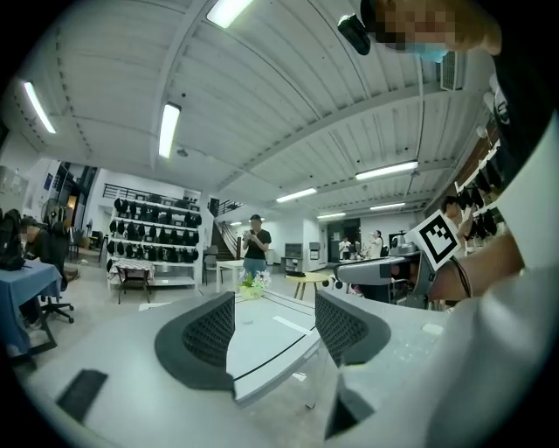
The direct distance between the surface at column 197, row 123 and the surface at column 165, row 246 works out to 8.1 ft.
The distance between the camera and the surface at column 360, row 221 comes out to 17.6 ft.
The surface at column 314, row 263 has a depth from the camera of 18.4 ft.
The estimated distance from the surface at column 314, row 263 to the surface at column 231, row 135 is 17.8 ft.
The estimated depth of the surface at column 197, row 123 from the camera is 5.2 ft.
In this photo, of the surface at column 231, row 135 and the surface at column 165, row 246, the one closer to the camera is the surface at column 231, row 135.
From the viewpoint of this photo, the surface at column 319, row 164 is 8.9 ft away.
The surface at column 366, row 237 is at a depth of 17.4 ft.
